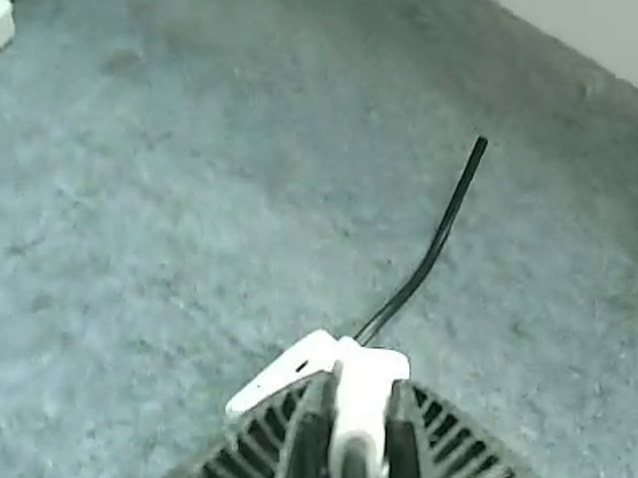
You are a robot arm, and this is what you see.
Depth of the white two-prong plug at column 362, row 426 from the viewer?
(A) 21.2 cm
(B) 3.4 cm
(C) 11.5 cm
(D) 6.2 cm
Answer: (C)
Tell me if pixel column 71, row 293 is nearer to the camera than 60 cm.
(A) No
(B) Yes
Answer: (B)
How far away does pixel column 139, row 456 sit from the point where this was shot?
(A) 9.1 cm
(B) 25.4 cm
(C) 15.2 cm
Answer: (B)
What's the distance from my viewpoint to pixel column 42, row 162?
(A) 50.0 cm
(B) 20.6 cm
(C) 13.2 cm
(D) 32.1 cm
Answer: (D)
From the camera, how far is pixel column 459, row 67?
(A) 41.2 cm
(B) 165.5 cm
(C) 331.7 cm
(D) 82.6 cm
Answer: (A)
